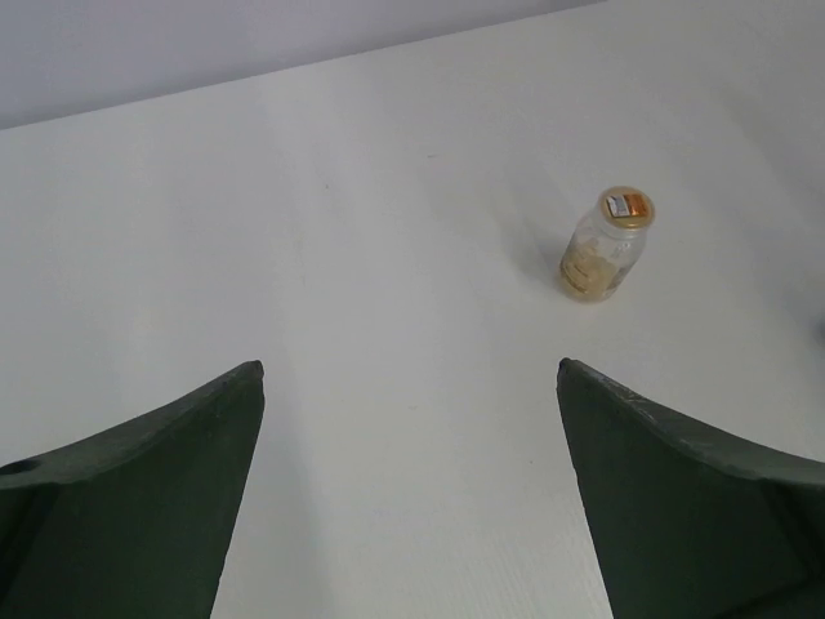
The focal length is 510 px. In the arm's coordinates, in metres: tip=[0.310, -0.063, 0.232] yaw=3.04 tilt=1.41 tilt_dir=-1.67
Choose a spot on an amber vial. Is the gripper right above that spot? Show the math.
Amber vial: pixel (609, 239)
Where the gripper would land: (420, 502)
Error right in the picture: about 0.132 m
Error up in the picture: about 0.156 m
Picture right, in the arm's axes = (cos(yaw), sin(yaw)) = (cos(3.04), sin(3.04)) = (-0.995, 0.101)
Picture up, in the arm's axes = (-sin(yaw), cos(yaw)) = (-0.101, -0.995)
Move = error right * picture right + error up * picture up = 0.132 * (-0.995, 0.101) + 0.156 * (-0.101, -0.995) = (-0.147, -0.142) m
New position = tip + move = (0.310, -0.063) + (-0.147, -0.142) = (0.163, -0.205) m
Length of the move = sqrt((-0.147)^2 + (-0.142)^2) = 0.204 m
Lined up (within 0.02 m)? 0.204 >= 0.02, so no
